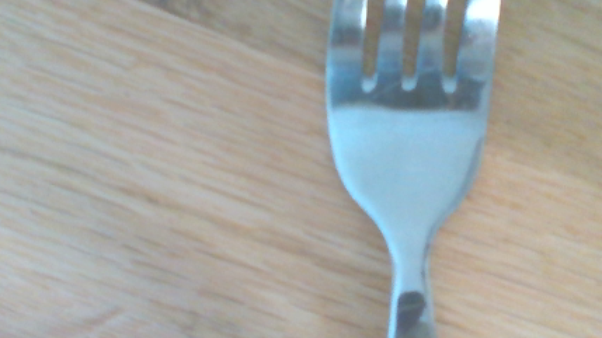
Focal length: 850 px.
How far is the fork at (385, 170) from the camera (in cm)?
13.4
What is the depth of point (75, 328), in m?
0.141
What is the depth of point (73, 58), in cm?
14.1
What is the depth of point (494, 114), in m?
0.141
